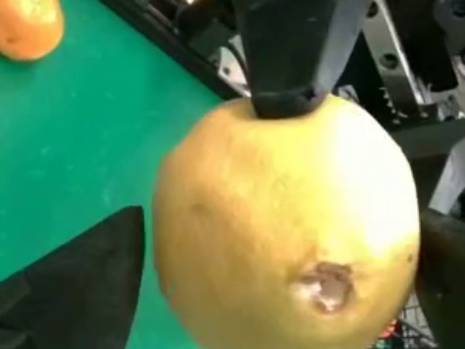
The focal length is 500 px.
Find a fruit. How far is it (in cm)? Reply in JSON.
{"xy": [289, 214], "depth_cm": 8.1}
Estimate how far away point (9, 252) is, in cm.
30.5
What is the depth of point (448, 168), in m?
0.143
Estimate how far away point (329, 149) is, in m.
0.086
